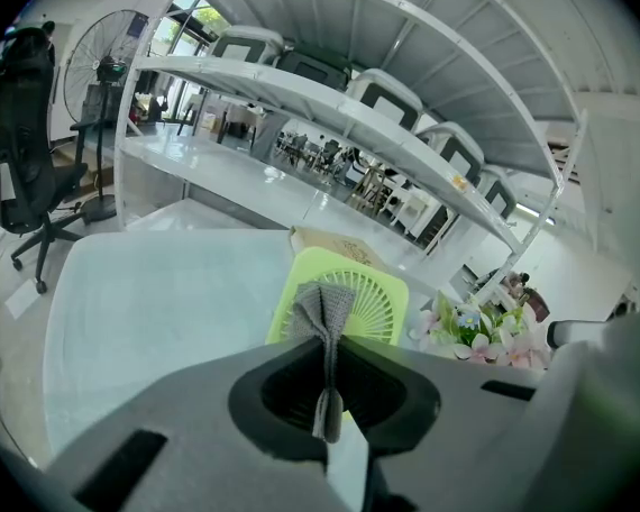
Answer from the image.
- What's the depth of the point at x=270, y=219 in this frame (inches)?
- 21.9 inches
- Which one is less deep in the scene, the point at x=341, y=272 or the grey cloth?
- the grey cloth
